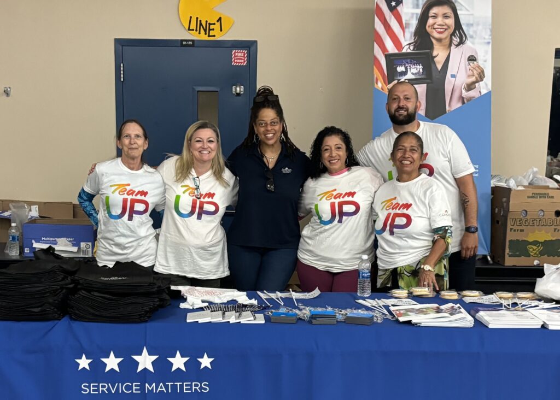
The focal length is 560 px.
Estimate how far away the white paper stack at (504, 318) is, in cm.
207.8
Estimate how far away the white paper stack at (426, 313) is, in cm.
208.0
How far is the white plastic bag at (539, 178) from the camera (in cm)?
375.6
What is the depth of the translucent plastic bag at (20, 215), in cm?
385.2
